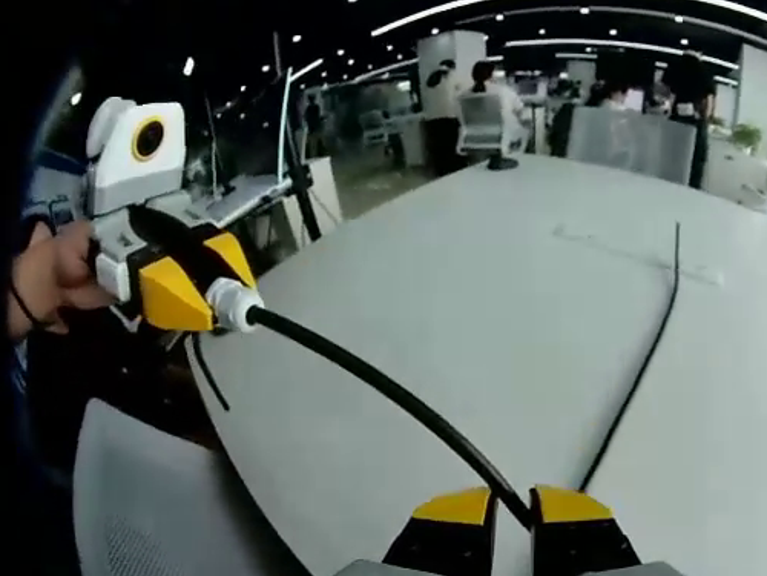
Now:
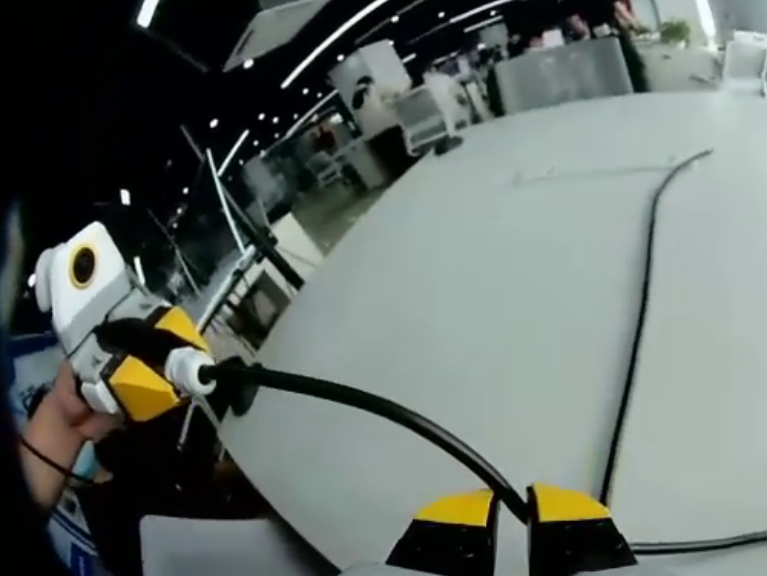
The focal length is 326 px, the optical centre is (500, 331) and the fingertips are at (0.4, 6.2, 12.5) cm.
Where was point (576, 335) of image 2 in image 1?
[569, 394]
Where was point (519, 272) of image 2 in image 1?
[532, 321]
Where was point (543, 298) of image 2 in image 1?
[548, 353]
